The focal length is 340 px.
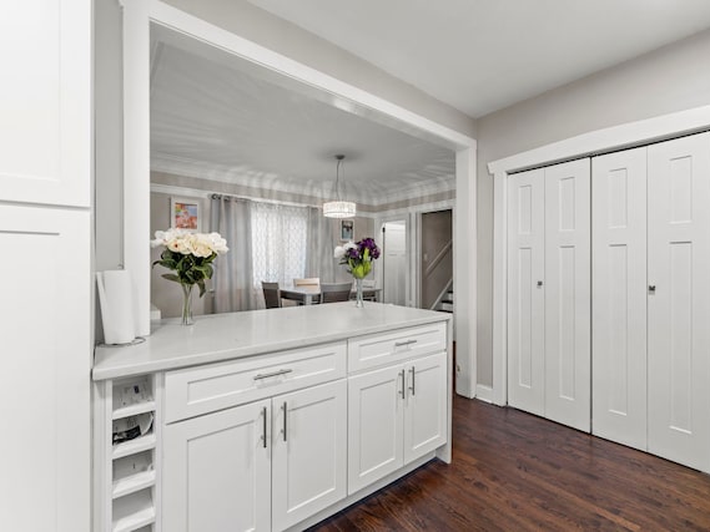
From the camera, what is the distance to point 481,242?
3120mm

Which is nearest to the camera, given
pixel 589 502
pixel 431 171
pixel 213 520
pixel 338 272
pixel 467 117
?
pixel 213 520

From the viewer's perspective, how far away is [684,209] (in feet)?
6.68

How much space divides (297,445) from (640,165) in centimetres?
265

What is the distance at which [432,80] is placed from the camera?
254cm

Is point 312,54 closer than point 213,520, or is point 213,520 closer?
point 213,520

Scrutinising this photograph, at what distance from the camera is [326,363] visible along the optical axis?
149 cm

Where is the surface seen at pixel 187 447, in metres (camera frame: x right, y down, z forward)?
(-0.56, 0.61, 1.14)

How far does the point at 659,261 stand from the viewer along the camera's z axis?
7.00 ft

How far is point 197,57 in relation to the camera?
2.30m

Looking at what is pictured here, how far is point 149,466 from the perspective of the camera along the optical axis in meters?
1.12

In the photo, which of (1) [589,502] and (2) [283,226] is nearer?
(1) [589,502]

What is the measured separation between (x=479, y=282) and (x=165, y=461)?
108 inches

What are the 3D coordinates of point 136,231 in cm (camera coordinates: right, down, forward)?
(-91, -15, 142)

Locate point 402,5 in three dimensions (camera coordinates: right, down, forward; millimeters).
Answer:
(254, -1394, 1816)

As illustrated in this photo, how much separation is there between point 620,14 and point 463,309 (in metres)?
2.25

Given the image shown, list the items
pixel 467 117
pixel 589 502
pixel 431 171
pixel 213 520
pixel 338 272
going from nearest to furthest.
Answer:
pixel 213 520, pixel 589 502, pixel 467 117, pixel 431 171, pixel 338 272

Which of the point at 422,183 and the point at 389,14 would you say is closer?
the point at 389,14

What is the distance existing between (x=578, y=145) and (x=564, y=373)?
5.56 feet

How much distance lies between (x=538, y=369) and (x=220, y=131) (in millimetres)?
3778

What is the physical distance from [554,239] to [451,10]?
68.8 inches

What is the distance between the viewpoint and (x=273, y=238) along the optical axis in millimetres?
5652

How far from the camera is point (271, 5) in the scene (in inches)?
71.1
